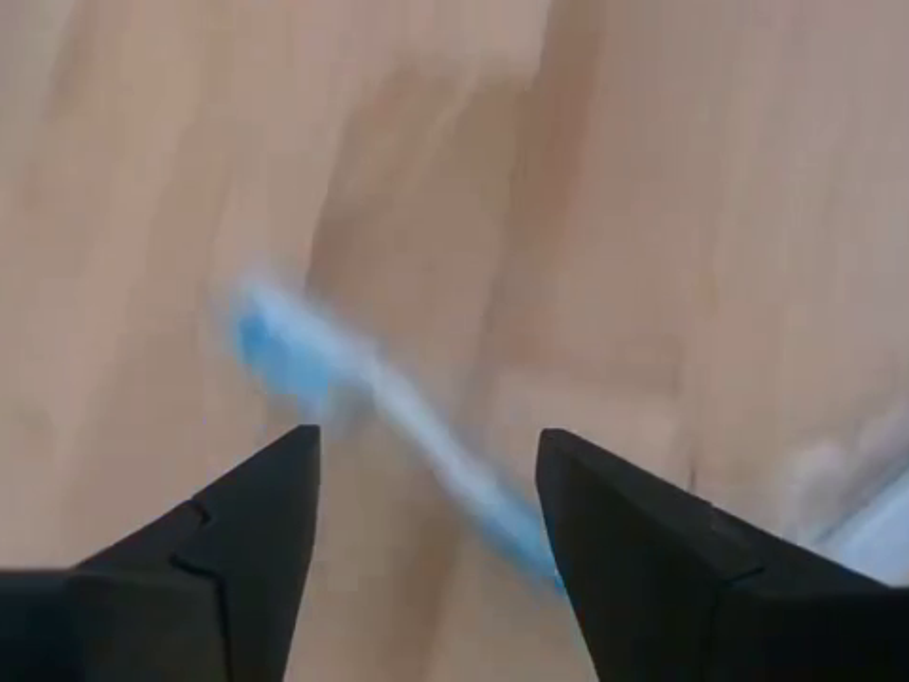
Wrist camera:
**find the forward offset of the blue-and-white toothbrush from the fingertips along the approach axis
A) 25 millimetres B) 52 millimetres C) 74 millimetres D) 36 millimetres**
D

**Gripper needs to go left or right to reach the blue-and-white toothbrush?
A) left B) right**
A

